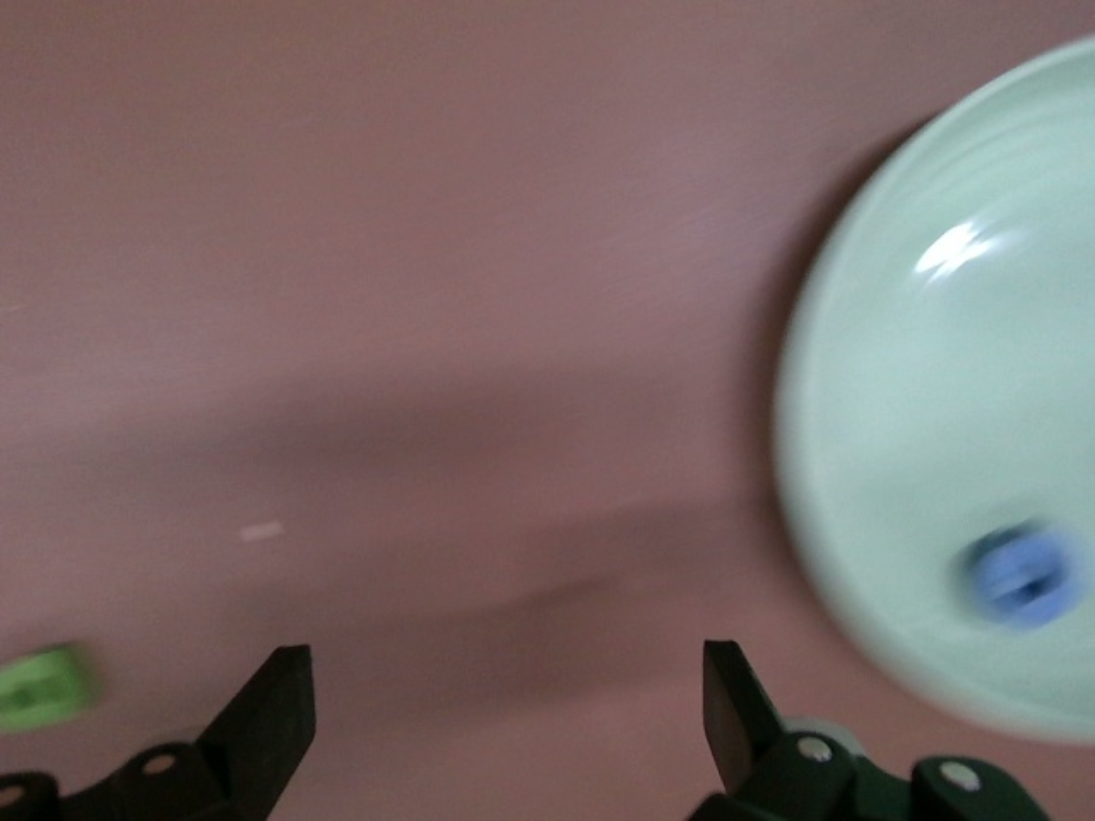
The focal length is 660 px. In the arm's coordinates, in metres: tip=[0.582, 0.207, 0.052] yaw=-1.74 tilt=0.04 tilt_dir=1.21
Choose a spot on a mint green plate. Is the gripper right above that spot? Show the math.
Mint green plate: at (936, 406)
Spot straight below the gripper: (524, 577)
Offset right in the picture ≈ 0.129 m
Offset up in the picture ≈ 0.056 m
Picture right, in the arm's axes = (cos(yaw), sin(yaw)) = (cos(-1.74), sin(-1.74)) = (-0.168, -0.986)
Picture up, in the arm's axes = (-sin(yaw), cos(yaw)) = (0.986, -0.168)
Move = offset right × picture right + offset up × picture up = 0.129 × (-0.168, -0.986) + 0.056 × (0.986, -0.168) = (0.034, -0.137) m
Goal = tip + move = (0.582, 0.207) + (0.034, -0.137) = (0.616, 0.070) m
Distance to move = √(0.034² + (-0.137)²) = 0.141 m
Lined up (within 0.02 m)? 0.141 ≥ 0.02, so no
